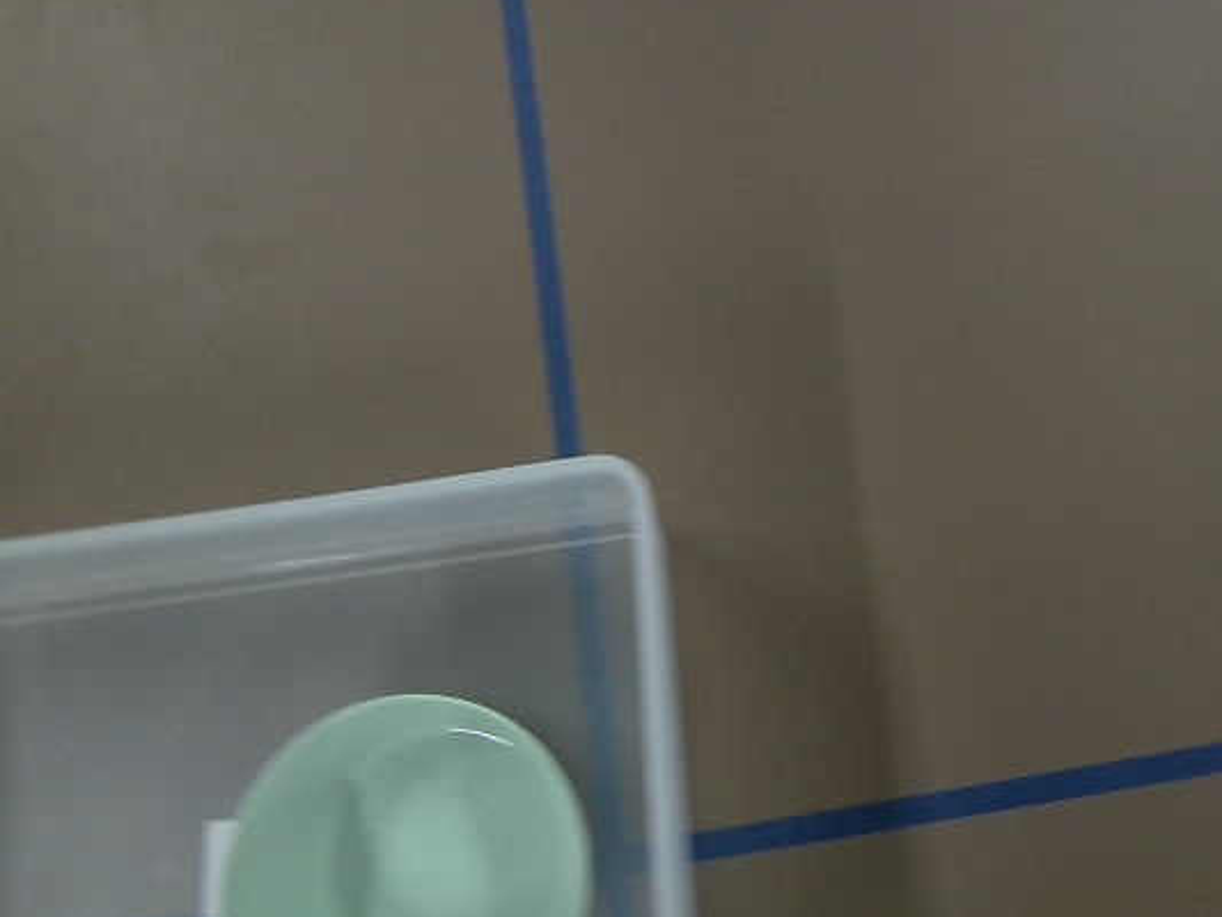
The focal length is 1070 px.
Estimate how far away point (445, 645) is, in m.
0.396
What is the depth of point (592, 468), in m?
0.304
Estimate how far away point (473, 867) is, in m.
0.379
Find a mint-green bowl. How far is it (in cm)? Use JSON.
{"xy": [416, 819], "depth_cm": 38.4}
